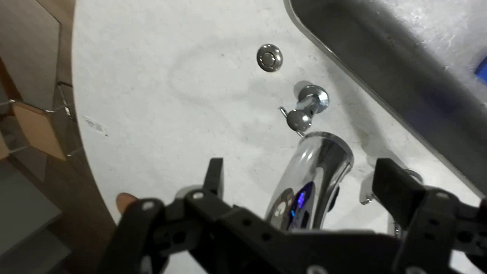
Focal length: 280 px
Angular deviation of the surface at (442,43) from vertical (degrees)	81
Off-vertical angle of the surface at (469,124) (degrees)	41
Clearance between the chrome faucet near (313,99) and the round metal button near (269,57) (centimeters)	5.0
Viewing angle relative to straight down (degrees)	42
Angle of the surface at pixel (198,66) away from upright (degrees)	90
